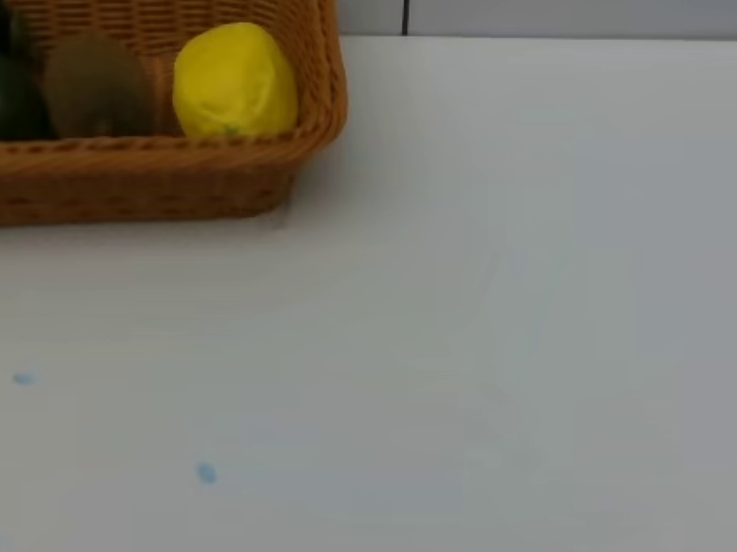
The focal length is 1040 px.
From where this photo was taken, how far away is the orange basket seen at (59, 178)? Answer: Approximately 44.5 cm.
At what distance from the camera does pixel (247, 370) appear? Answer: Approximately 43.2 cm.
What's the spatial distance between the orange basket seen at (59, 178) and pixel (247, 370)? Answer: Approximately 11.5 cm.
Pixel (68, 35) closer than pixel (333, 61)? Answer: No.
Tell me which of pixel (720, 342) and pixel (537, 185) sits nearer to the lens. Answer: Pixel (720, 342).
how far away is pixel (378, 107) from the camera in this shot Answer: Approximately 56.5 cm.
Estimate how far pixel (333, 61) lies from pixel (475, 297) in the physical scene. Answer: Approximately 12.8 cm.
